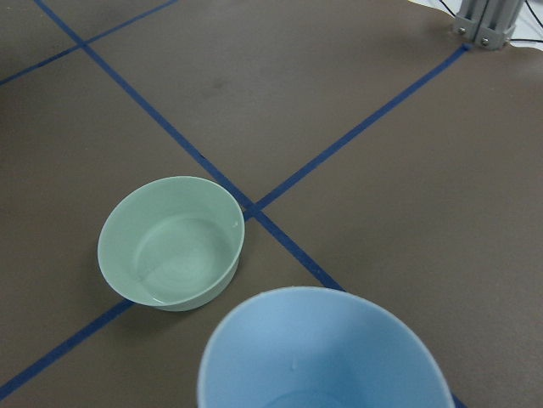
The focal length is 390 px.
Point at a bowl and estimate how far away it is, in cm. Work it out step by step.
Location: (170, 242)
Endpoints: (154, 306), (187, 176)
Apparent span = √((187 - 154)² + (306 - 176)²) = 134 px
Physical span ≈ 11.5 cm
Distance from the camera = focal length × physical span / apparent span = 390 × 11.5 / 134 = 33.5 cm
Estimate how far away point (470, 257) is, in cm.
33.3
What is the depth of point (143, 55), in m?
0.545
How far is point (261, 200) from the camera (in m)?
0.384
